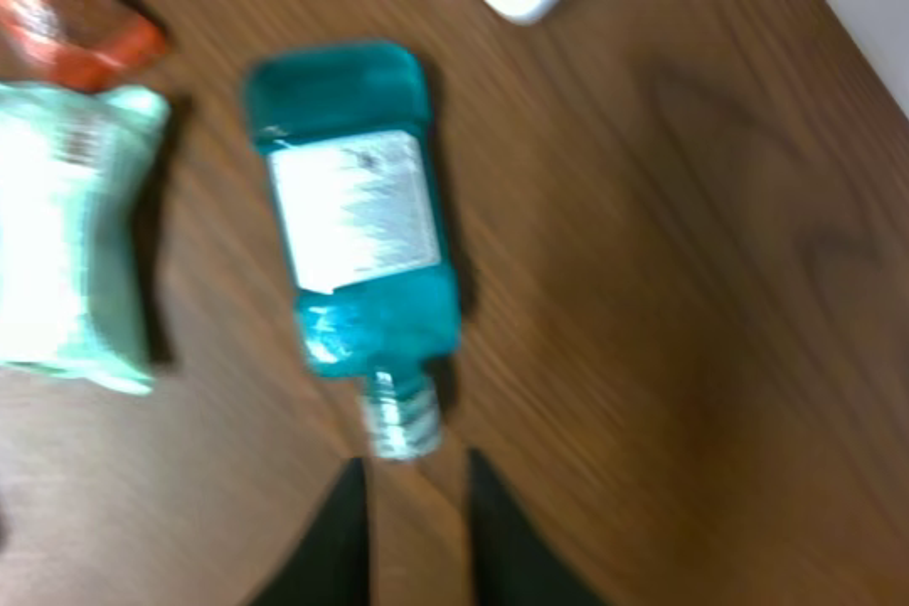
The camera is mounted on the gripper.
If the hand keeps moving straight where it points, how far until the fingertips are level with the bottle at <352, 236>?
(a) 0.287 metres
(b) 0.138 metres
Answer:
b
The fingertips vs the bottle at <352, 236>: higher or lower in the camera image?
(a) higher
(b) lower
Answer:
b
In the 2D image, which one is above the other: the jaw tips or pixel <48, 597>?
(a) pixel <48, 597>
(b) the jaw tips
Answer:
b
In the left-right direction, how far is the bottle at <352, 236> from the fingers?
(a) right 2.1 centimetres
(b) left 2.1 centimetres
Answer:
b
